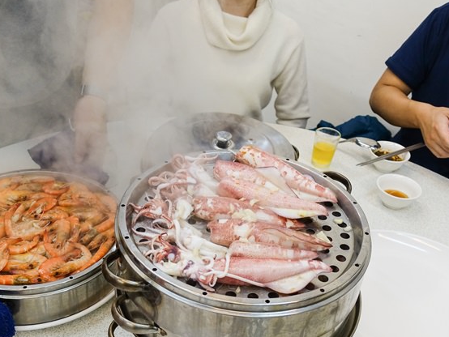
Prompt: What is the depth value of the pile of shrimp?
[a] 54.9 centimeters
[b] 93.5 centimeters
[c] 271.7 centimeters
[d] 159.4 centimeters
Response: b

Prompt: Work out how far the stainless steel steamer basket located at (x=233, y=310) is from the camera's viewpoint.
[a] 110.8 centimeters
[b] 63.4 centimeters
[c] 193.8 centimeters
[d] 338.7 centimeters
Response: b

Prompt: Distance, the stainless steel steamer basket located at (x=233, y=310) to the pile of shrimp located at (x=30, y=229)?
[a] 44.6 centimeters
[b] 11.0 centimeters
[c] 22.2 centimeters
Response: a

